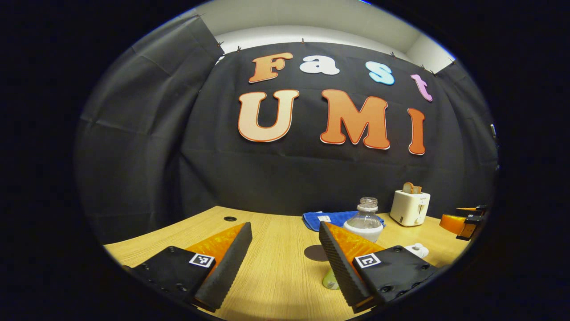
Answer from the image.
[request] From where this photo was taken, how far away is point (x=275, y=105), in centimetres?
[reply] 66.4 centimetres.
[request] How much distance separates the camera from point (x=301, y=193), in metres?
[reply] 0.631 metres.
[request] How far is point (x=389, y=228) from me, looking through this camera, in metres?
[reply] 0.397 metres.
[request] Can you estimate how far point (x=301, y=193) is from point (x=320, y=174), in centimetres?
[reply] 13.1 centimetres.
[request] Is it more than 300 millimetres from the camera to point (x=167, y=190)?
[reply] Yes.
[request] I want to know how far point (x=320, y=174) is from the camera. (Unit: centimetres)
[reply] 62.3 centimetres.
